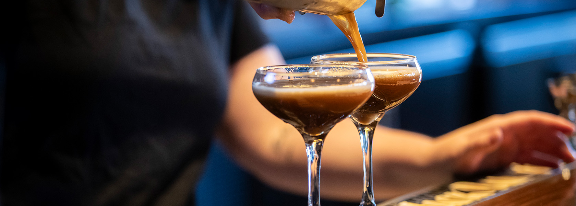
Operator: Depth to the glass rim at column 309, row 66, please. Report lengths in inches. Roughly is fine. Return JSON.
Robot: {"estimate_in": 22}
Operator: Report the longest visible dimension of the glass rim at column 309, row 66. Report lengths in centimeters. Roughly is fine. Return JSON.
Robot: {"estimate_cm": 9}
